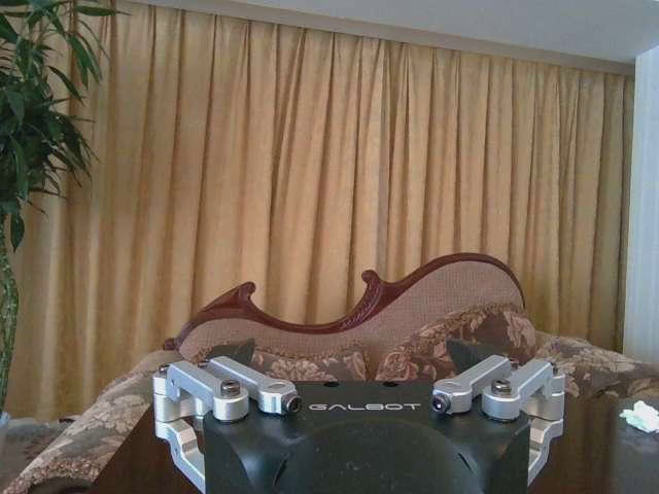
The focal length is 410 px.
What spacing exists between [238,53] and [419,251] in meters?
1.585

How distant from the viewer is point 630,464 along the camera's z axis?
51.1 centimetres

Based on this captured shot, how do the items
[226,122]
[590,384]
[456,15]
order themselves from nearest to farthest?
1. [590,384]
2. [456,15]
3. [226,122]

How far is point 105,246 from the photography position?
2.194 metres

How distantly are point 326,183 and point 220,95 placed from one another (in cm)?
78.3

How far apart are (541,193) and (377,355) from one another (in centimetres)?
173.5

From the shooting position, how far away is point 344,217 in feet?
7.900

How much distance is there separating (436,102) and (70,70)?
6.849ft

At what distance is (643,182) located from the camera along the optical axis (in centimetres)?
222.2

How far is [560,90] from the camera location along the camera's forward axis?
2.702m

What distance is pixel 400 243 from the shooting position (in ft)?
8.238

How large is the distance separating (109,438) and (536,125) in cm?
286.4

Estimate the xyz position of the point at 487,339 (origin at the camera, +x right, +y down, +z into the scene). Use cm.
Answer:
(65.3, 36.4, 168.6)

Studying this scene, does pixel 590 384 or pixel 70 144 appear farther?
pixel 70 144

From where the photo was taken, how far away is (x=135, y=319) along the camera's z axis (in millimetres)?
2249

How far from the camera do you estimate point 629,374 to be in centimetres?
133.7

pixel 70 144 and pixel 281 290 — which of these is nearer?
pixel 70 144

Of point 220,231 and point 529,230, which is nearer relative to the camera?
point 220,231

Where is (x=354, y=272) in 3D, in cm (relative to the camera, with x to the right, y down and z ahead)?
(14.2, 12.1, 242.1)

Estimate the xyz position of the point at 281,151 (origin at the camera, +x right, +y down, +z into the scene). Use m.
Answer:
(-0.286, -0.583, 2.363)

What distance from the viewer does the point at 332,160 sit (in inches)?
95.13

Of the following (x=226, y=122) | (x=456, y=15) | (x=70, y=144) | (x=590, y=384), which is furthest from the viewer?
(x=226, y=122)

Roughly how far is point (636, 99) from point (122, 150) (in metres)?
2.883
